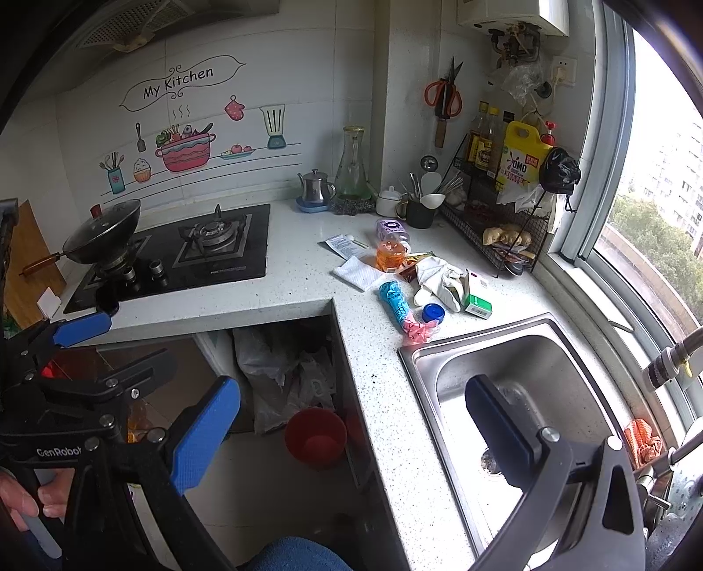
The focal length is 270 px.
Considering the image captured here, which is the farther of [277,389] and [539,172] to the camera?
[277,389]

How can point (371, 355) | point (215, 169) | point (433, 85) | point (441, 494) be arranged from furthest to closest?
point (215, 169) > point (433, 85) > point (371, 355) > point (441, 494)

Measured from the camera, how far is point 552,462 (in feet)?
0.169

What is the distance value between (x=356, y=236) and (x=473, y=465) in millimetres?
595

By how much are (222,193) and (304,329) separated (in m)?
0.564

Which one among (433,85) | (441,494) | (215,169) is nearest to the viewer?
(441,494)

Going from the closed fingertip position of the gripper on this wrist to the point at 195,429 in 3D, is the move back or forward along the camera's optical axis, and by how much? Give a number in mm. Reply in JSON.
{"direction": "back", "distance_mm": 59}

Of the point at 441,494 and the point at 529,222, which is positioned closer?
the point at 441,494

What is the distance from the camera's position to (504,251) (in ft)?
1.870

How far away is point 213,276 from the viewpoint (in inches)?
21.50

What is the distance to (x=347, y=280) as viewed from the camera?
54.6 cm

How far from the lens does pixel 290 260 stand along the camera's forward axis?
601 mm

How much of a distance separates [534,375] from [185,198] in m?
1.187

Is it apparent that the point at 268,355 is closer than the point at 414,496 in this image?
No

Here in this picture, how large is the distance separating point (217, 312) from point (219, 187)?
0.558 metres

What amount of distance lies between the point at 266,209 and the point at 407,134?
0.499 m

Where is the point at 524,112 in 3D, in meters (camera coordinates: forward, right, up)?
(0.445, 0.436, 0.473)

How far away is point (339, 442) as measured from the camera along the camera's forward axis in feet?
2.919

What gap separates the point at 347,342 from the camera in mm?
436

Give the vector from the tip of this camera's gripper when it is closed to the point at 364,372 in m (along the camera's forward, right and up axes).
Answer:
(0.265, 0.017, -0.075)

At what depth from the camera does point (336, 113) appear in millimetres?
715

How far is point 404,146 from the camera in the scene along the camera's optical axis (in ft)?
2.303

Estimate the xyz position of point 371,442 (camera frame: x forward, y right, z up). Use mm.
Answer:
(311, 25, -188)

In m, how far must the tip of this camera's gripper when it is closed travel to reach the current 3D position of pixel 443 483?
0.262

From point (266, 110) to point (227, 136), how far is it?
15.2 centimetres

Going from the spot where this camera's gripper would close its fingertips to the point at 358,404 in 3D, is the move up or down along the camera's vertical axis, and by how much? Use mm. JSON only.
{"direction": "down", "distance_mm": 115}

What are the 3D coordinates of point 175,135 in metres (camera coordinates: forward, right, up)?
(0.609, -0.587, 0.540)
